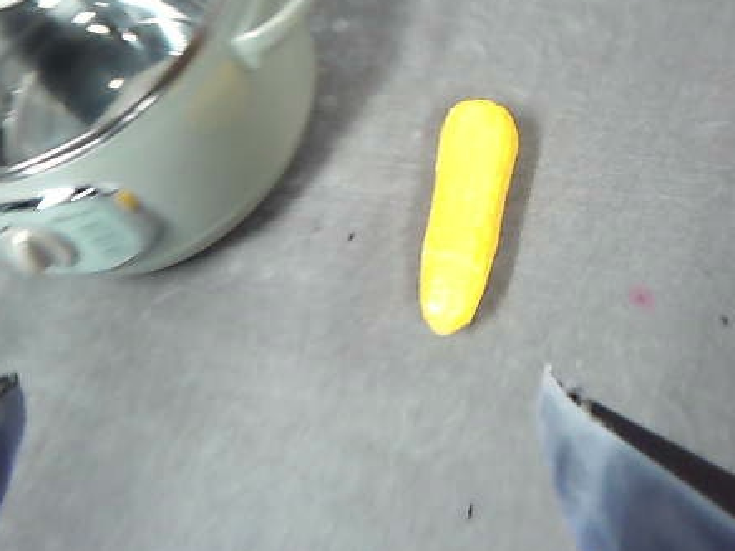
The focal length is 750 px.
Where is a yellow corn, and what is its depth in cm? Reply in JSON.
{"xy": [480, 138], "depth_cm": 40.1}
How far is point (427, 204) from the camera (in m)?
0.436
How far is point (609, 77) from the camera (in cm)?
42.9
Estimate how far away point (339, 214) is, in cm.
45.4
